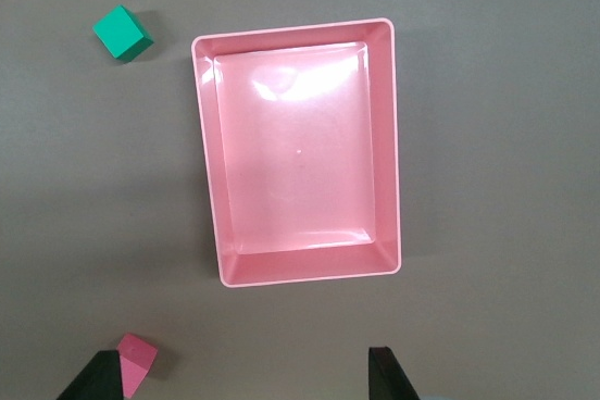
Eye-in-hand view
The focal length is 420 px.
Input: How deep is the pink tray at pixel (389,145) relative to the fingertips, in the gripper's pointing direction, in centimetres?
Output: Still 39cm.
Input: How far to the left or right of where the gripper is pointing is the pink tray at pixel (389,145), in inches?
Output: 6in right, roughly.
